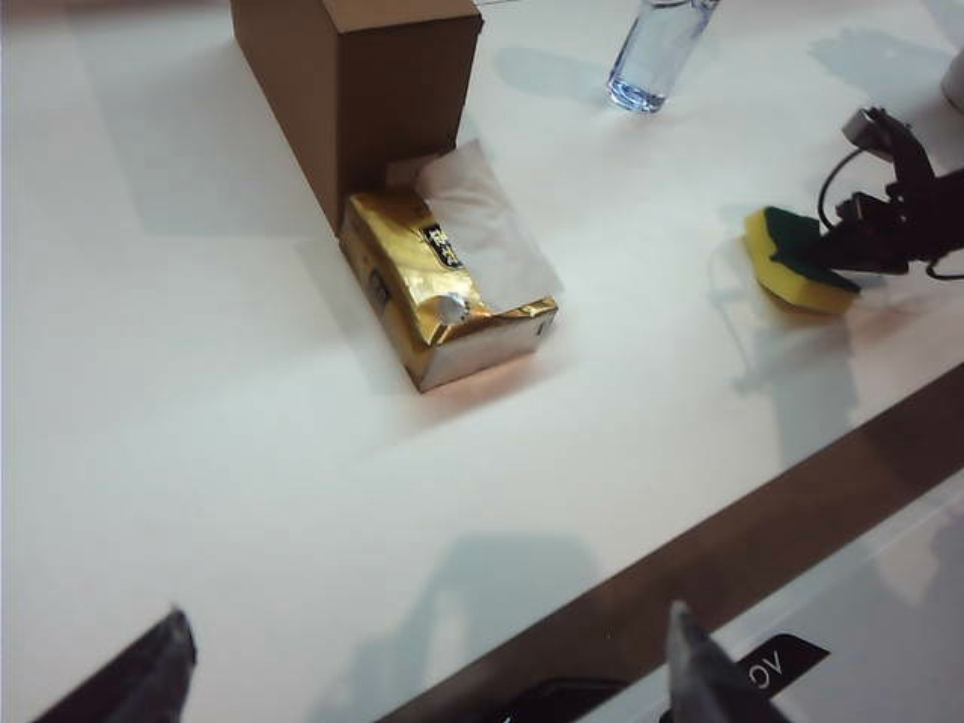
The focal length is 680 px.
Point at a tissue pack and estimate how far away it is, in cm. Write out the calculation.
Position in the image: (443, 330)
Edges: (402, 190), (496, 364)
Span in pixels = sqrt((496 - 402)^2 + (364 - 190)^2) = 198 px
Physical span: about 13.7 cm
Depth = focal length * physical span / span in pixels = 680 * 13.7 / 198 = 47.1 cm
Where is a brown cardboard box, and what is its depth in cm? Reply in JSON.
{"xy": [363, 79], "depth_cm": 40.6}
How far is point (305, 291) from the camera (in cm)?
48.9
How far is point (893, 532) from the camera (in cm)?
50.9
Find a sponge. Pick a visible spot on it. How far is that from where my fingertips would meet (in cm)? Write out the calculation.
Where the fingertips would meet: at (428, 637), depth: about 9.5 cm
Sponge: at (780, 237), depth: about 59.4 cm
Forward = object depth - fingertip depth = 59.4 - 9.5 = 49.9 cm
Right of the fingertips: about 25.7 cm
Down from the fingertips: about -14.7 cm
Distance = sqrt(forward^2 + right^2 + down^2) = sqrt(49.9^2 + 25.7^2 + (-14.7)^2) = 58.0 cm
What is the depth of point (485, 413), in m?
0.474
